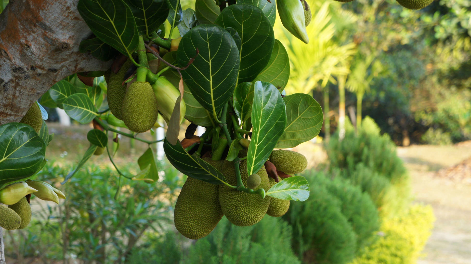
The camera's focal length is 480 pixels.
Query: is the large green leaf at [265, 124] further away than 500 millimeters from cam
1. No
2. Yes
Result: 2
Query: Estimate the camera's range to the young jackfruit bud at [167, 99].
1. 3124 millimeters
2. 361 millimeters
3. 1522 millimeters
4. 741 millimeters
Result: 4
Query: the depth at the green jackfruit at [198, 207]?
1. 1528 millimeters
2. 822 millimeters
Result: 2
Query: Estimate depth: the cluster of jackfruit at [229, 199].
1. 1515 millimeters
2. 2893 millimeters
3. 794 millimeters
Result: 3
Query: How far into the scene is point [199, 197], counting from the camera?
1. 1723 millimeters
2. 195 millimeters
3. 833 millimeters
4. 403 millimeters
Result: 3
